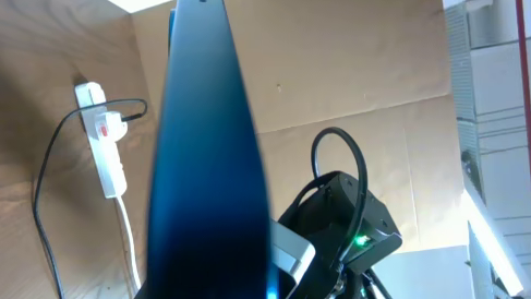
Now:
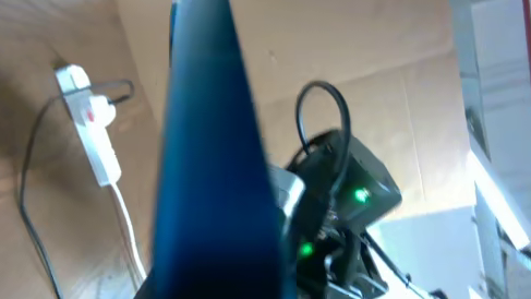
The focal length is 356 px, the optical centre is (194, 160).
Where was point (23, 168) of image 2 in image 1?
[39, 174]
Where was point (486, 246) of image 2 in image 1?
[480, 290]
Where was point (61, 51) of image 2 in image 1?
[82, 69]
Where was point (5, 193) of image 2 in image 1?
[22, 197]
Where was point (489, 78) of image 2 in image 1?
[486, 123]
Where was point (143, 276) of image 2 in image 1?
[138, 287]
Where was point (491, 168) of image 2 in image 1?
[486, 212]
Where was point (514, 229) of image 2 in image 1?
[507, 274]
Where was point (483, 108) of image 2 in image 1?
[480, 151]
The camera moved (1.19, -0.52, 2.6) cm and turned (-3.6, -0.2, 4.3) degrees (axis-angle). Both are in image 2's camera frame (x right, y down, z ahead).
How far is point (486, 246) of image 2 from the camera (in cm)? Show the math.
In image 1: (480, 290)
Lens distortion: small
Without the rotation = (480, 290) rotated by (3.6, 0.2, -4.3) degrees = (485, 244)
Shift in y = 244 - 246 = -2 px, too small to triangulate
Estimated depth ~ 304.8 cm
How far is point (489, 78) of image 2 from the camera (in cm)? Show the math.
In image 1: (486, 123)
Lens distortion: small
Without the rotation = (486, 123) rotated by (3.6, 0.2, -4.3) degrees = (487, 78)
Shift in x = 487 - 489 = -2 px, too small to triangulate
Estimated depth ~ 263.6 cm
